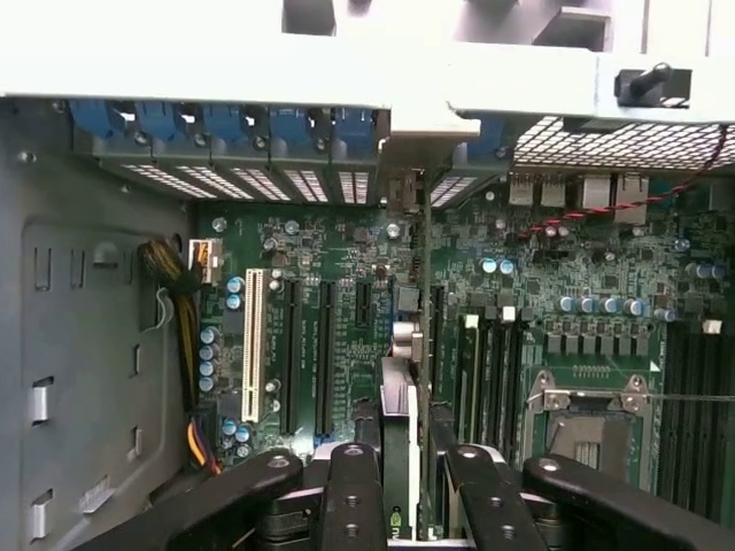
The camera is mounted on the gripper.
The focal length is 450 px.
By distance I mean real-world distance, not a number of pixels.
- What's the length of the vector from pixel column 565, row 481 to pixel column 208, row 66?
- 13 centimetres
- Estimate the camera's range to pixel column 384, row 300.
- 26 centimetres
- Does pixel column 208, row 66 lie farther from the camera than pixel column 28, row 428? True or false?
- false
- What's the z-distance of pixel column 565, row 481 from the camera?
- 9 centimetres
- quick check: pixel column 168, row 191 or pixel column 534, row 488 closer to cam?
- pixel column 534, row 488
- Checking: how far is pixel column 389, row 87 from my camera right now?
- 11 centimetres
